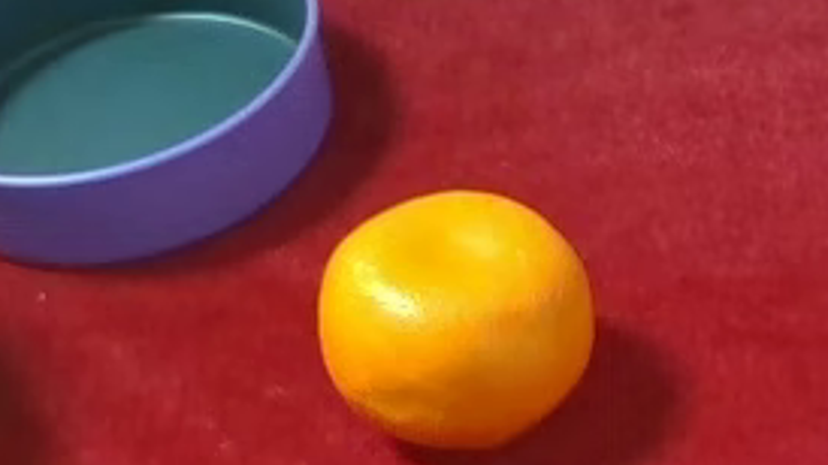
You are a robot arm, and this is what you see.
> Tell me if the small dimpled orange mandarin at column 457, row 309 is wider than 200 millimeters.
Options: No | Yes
No
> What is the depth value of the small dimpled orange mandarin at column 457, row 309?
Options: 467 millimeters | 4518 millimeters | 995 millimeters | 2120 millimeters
467 millimeters
